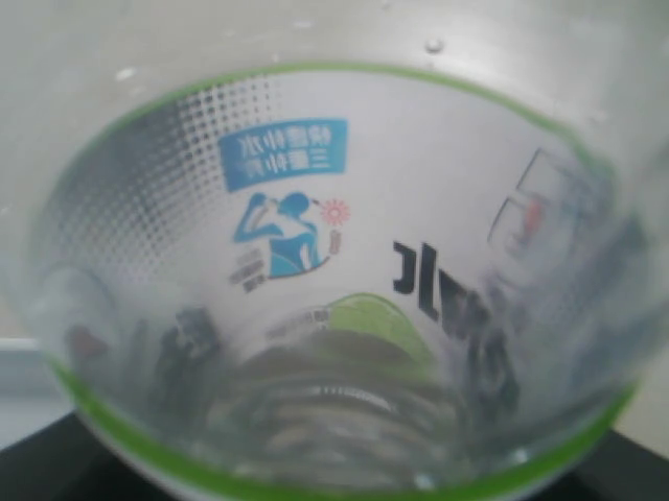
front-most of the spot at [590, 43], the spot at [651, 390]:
The spot at [651, 390].
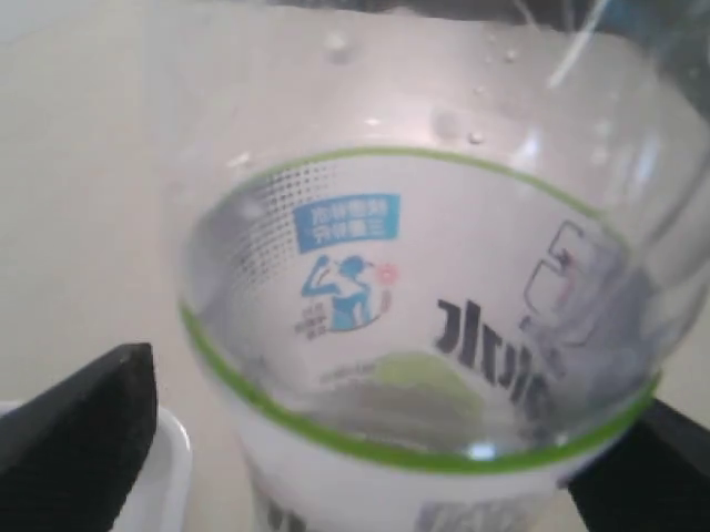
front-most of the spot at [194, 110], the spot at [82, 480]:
The spot at [82, 480].
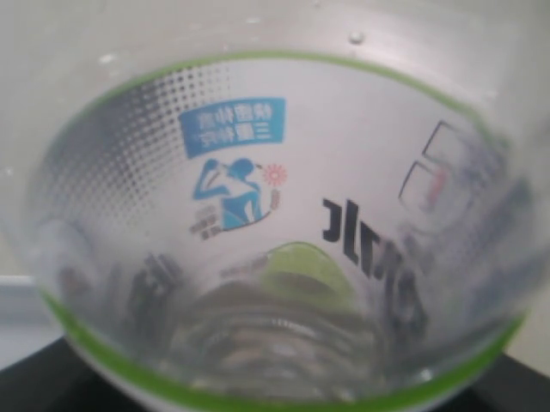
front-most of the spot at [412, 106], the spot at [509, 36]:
The spot at [412, 106].
